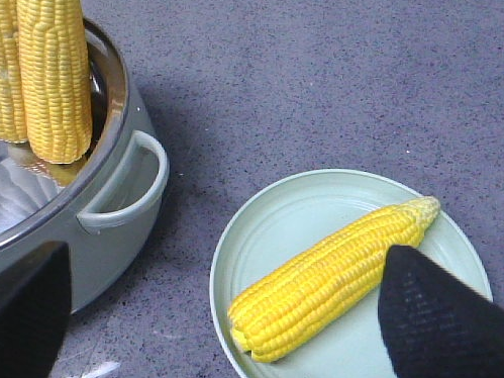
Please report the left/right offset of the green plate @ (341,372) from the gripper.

right 0.077 m

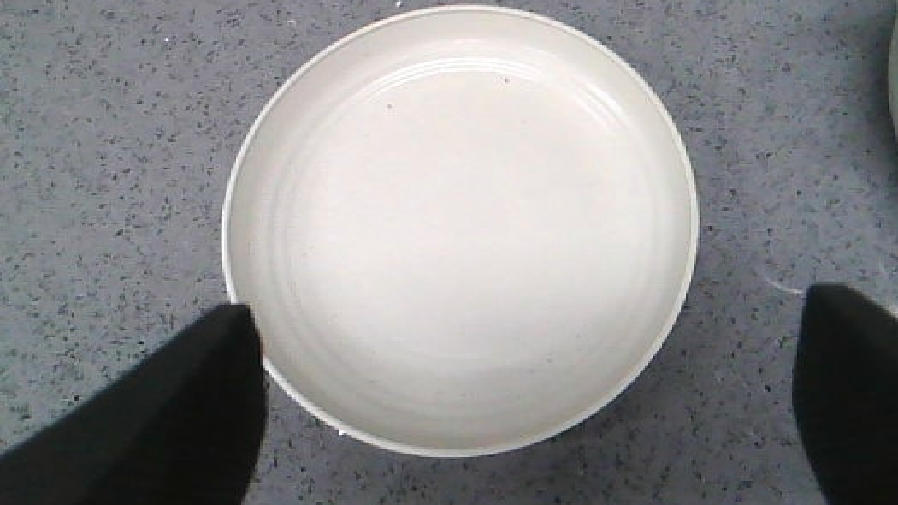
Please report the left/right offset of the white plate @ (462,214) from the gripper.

left 0.023 m

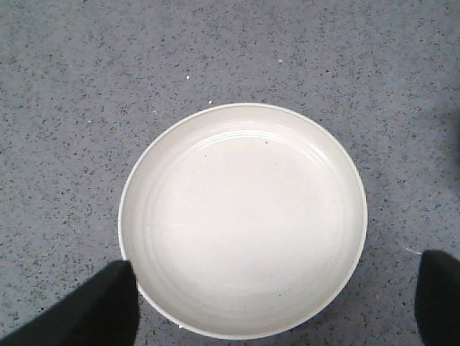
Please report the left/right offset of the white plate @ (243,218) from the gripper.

left 0.021 m

